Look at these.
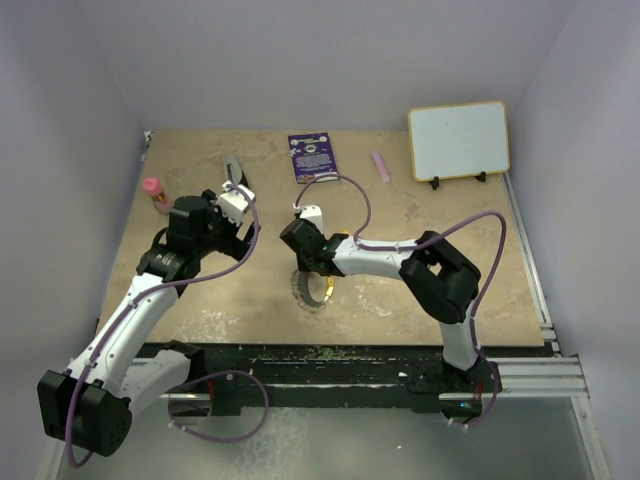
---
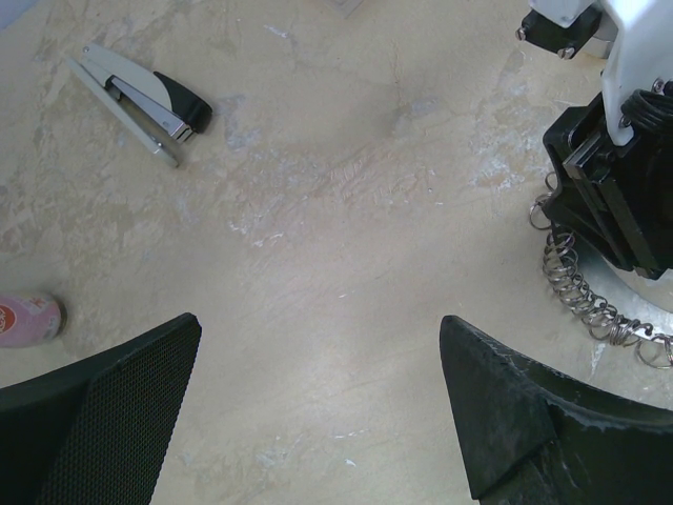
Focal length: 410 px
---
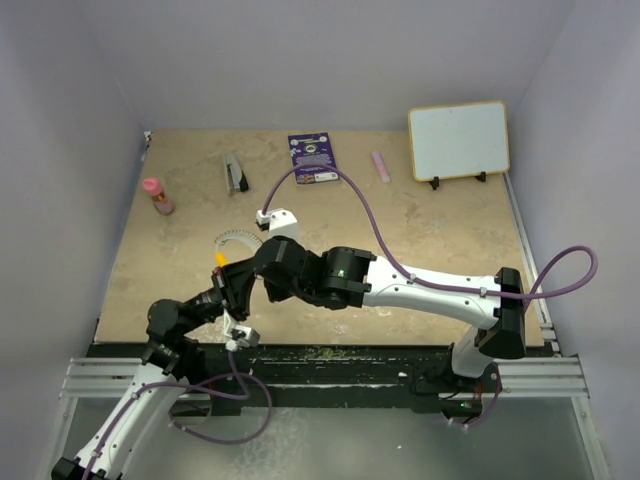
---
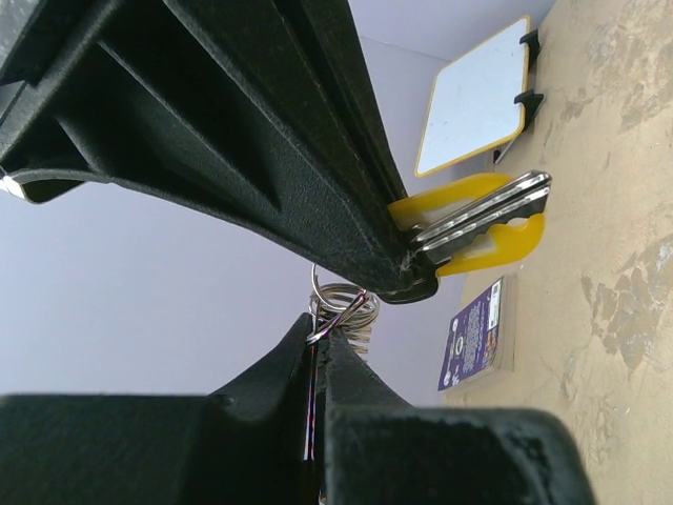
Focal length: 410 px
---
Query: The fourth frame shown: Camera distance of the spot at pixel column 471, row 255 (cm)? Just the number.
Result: 9.6
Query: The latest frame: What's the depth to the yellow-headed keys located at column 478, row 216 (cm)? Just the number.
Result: 8.8
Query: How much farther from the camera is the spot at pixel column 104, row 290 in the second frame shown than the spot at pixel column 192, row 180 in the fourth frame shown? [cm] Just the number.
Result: 26.7
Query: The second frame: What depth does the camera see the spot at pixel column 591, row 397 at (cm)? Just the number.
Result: 8.5
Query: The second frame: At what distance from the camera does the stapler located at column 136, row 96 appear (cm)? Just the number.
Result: 36.3
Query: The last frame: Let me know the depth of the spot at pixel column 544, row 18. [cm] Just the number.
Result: 76.8
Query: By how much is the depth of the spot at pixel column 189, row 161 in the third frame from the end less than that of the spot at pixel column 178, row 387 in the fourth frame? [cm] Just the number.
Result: 31.2
